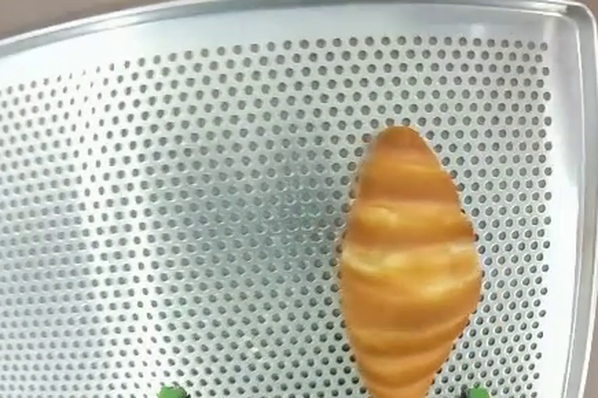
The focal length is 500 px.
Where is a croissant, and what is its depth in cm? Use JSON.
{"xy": [408, 268], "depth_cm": 21.4}
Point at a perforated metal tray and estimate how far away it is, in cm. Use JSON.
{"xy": [91, 199], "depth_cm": 24.0}
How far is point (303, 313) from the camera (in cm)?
26.5
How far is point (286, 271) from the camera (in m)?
0.257
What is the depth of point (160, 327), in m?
0.262
